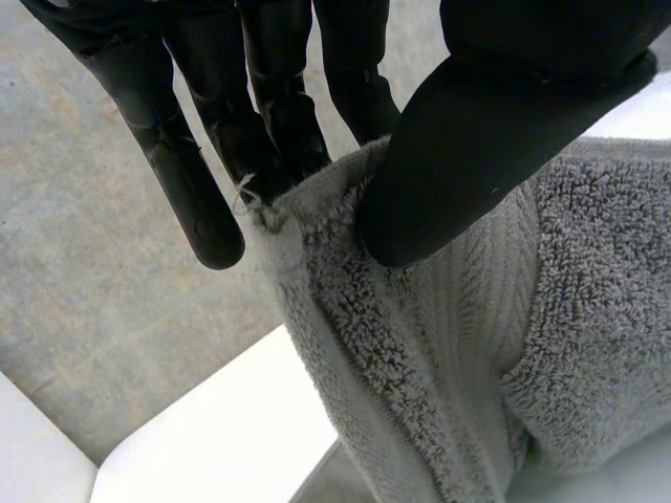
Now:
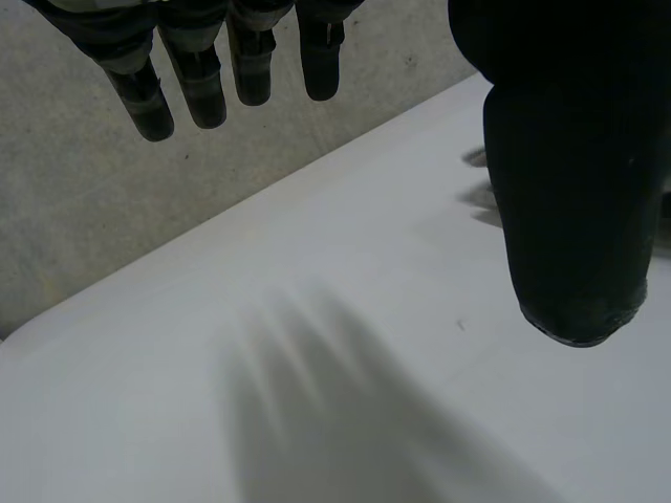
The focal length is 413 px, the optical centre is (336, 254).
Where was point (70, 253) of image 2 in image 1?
[156, 372]
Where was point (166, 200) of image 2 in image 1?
[240, 312]
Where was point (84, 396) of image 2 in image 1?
out of view
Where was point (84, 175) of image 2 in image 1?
[167, 299]
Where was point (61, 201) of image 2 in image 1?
[147, 325]
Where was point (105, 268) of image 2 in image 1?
[187, 383]
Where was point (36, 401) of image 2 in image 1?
out of view
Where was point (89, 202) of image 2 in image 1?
[172, 323]
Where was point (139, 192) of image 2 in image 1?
[216, 308]
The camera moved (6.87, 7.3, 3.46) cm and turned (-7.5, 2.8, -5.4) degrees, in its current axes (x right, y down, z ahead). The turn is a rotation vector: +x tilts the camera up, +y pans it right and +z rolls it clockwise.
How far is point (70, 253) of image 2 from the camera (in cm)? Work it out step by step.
In image 1: (156, 372)
Lens distortion: small
With the camera's turn undone = (156, 372) rotated by (7.5, -2.8, 5.4) degrees = (129, 299)
Shift in x = 129 - 70 = 59 px
Pixels from centre = 129 - 336 = -207 px
Depth = (focal length * move right - pixels from centre * move ahead) / shift = (413 * 6.87 - (-207) * 3.46) / 59 = (2837.31 - (-716.22)) / 59 = 3553.53 / 59 = 60.2 cm
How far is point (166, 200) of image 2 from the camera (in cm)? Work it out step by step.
In image 1: (240, 312)
Lens distortion: small
With the camera's turn undone = (240, 312) rotated by (7.5, -2.8, 5.4) degrees = (217, 248)
Shift in x = 217 - 166 = 51 px
Pixels from centre = 217 - 336 = -119 px
Depth = (focal length * move right - pixels from centre * move ahead) / shift = (413 * 6.87 - (-119) * 3.46) / 51 = (2837.31 - (-411.74)) / 51 = 3249.05 / 51 = 63.7 cm
